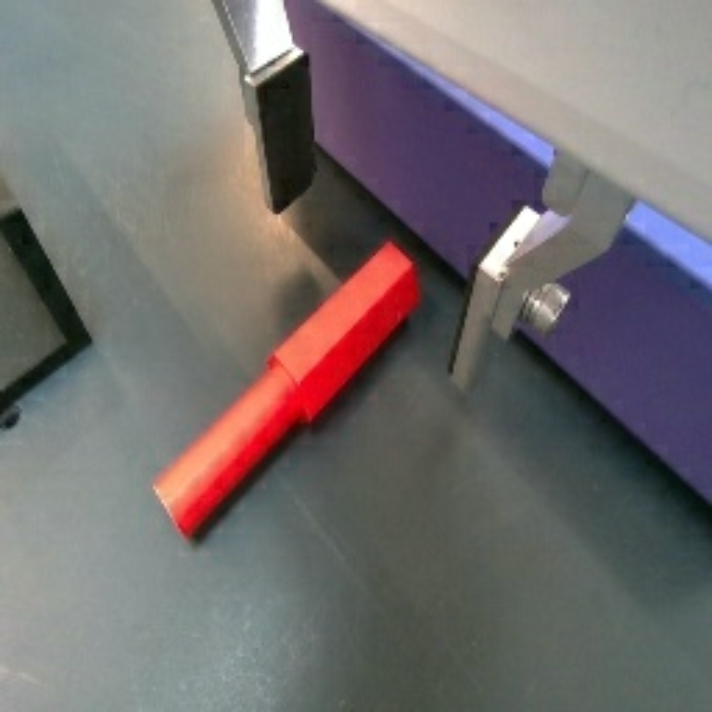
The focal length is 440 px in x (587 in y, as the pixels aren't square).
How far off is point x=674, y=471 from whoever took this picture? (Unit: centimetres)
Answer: 14.8 centimetres
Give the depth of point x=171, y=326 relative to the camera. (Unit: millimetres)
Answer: 163 millimetres
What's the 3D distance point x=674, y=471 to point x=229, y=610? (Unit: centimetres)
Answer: 15.0 centimetres
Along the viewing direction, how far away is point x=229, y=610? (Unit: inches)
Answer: 4.8 inches
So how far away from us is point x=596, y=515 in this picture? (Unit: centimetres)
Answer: 14.0 centimetres
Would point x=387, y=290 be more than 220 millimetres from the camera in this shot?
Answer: no
